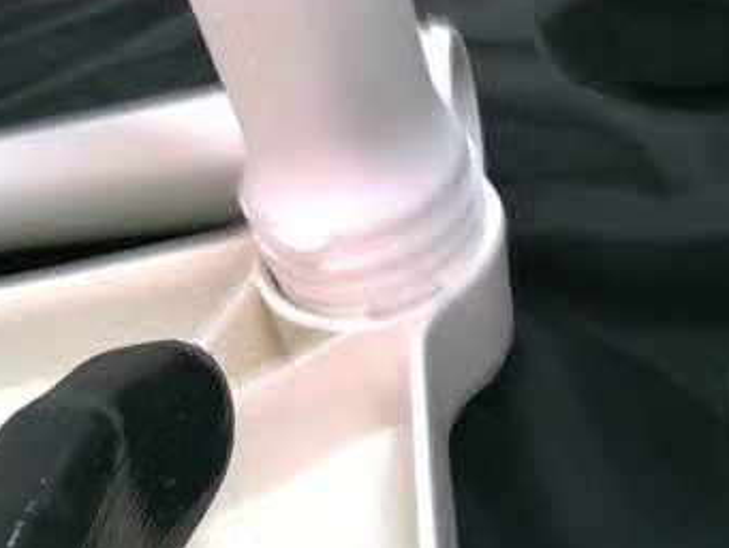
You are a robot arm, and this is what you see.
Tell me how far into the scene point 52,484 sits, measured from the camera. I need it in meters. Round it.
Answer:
Approximately 0.06 m.
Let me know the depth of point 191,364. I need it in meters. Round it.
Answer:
Approximately 0.10 m.
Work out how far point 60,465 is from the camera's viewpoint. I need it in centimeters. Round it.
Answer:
Approximately 7 cm.
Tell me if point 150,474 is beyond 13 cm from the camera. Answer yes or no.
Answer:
No.
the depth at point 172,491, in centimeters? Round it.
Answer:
Approximately 9 cm.
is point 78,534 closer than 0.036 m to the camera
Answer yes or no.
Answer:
No.
